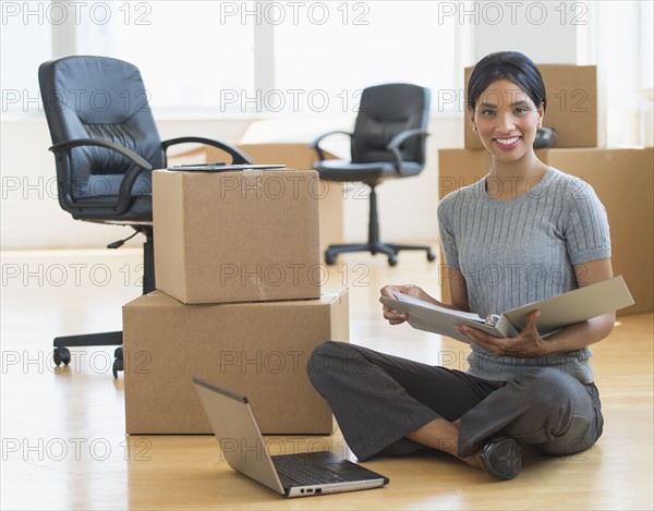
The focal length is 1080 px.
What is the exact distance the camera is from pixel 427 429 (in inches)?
86.5

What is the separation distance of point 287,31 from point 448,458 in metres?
4.90

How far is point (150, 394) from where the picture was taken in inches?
99.2

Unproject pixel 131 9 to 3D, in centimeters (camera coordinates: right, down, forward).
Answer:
(-120, -151, 661)

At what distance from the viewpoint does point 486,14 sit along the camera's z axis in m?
6.33

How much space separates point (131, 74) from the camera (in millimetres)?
3750

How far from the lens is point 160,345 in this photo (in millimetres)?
2506

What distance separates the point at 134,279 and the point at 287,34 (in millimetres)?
2209

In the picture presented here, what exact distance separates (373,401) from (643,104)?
3.69 m

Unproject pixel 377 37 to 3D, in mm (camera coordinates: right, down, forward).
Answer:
(319, -1373, 6812)

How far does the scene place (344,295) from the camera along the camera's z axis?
2.65m

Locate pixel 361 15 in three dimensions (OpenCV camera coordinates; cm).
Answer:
(21, -150, 676)

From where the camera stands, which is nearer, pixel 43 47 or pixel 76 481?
pixel 76 481

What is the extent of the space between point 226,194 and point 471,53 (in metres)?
4.43

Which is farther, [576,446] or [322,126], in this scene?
[322,126]

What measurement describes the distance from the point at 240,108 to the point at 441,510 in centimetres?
511

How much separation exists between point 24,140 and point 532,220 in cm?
489

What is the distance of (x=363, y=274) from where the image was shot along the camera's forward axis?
17.9ft

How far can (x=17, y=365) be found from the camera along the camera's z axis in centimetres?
334

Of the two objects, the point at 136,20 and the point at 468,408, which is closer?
the point at 468,408

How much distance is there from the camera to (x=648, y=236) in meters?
4.18
